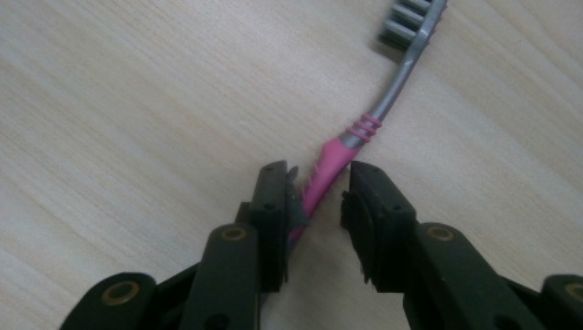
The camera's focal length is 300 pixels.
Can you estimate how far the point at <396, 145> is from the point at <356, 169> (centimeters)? That's roughly 3.8 cm.
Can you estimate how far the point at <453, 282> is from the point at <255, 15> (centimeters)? That's roughly 11.0 cm.
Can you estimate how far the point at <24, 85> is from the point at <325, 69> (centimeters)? That's roughly 11.8 cm.
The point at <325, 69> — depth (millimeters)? About 118 mm.
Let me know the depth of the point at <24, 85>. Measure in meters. I'd estimate 0.116 m.
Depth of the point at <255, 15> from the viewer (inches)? It's 4.6 in away.
